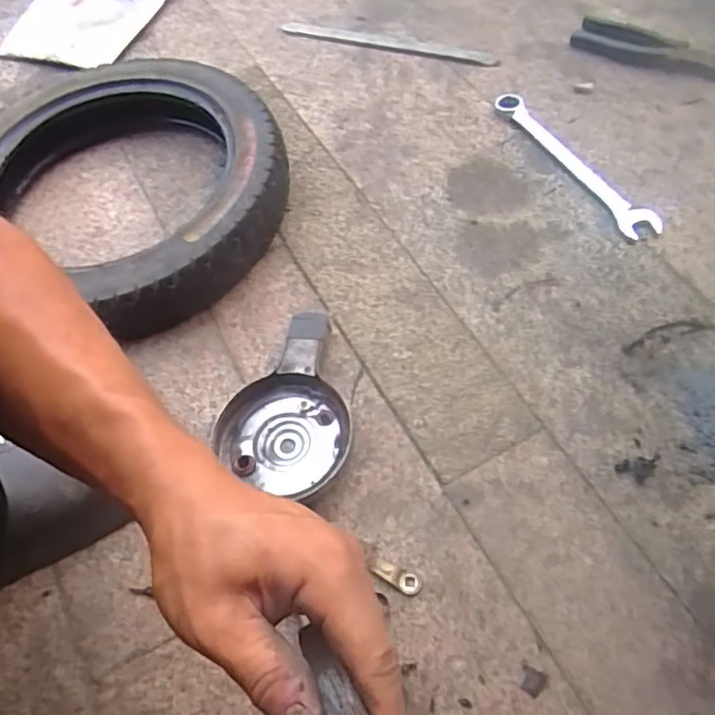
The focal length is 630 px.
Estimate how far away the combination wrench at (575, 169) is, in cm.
67.0
